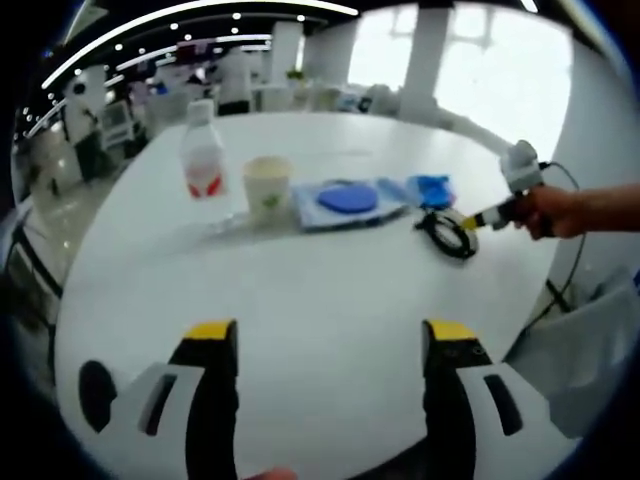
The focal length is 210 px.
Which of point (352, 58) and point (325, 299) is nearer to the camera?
point (325, 299)

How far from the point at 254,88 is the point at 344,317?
2806 millimetres

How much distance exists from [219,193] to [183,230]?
0.10 meters

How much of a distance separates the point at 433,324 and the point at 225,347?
0.10 meters

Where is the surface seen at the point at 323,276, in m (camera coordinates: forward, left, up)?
(0.241, 0.005, -0.048)

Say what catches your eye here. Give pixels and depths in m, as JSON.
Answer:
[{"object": "paper cup", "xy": [267, 185], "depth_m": 0.245}, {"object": "round white table", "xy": [300, 300], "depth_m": 0.213}, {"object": "bottle", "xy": [203, 160], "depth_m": 0.196}]

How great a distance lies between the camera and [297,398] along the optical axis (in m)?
0.14

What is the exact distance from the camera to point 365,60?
118.38 inches

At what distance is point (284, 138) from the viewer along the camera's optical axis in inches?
23.23

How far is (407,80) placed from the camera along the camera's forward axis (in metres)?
2.31

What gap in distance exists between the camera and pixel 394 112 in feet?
6.96

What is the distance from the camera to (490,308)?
0.22 metres

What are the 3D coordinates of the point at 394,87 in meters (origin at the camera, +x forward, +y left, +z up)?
(2.758, -1.096, 2.420)

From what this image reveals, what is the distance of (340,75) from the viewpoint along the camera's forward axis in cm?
371.4

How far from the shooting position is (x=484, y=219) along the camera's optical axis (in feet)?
0.88

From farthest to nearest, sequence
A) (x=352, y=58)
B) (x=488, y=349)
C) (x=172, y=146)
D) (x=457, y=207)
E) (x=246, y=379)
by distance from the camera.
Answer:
(x=352, y=58), (x=172, y=146), (x=457, y=207), (x=488, y=349), (x=246, y=379)

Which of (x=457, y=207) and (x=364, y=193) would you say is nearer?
(x=364, y=193)

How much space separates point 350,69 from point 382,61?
0.96 m
